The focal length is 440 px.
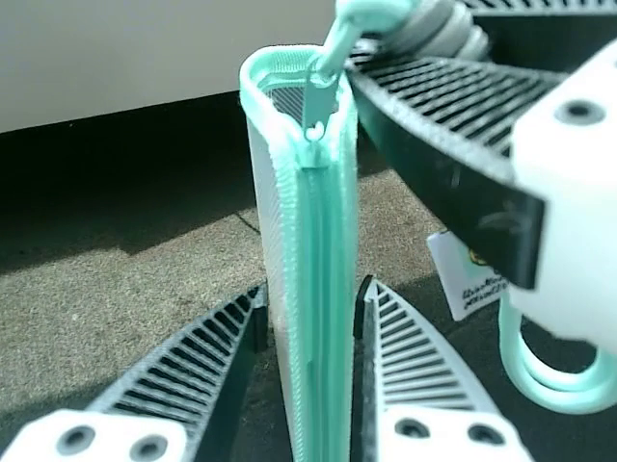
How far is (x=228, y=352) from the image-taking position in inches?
4.05

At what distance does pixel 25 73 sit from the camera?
13.66 inches

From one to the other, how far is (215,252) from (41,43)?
20.8 centimetres

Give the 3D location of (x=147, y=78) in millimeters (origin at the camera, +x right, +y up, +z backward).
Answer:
(-131, 126, -383)

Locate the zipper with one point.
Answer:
(315, 221)

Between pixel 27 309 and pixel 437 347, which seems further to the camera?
pixel 27 309

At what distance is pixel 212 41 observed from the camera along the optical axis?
0.391 meters

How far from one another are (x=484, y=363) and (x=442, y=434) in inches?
11.06

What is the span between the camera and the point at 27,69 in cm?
34.5

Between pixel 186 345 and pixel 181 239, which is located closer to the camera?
pixel 186 345

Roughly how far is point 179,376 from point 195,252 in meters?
0.262

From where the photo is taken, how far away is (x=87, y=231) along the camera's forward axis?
0.344 meters

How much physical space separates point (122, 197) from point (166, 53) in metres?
0.131

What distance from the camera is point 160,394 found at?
0.284ft

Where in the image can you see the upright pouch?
(304, 290)

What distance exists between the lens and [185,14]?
0.371 metres

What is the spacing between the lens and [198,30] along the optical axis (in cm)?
38.3

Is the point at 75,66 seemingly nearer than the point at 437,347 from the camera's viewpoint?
No

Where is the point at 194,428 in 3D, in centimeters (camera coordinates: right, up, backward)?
(-1.9, -3.7, -7.9)
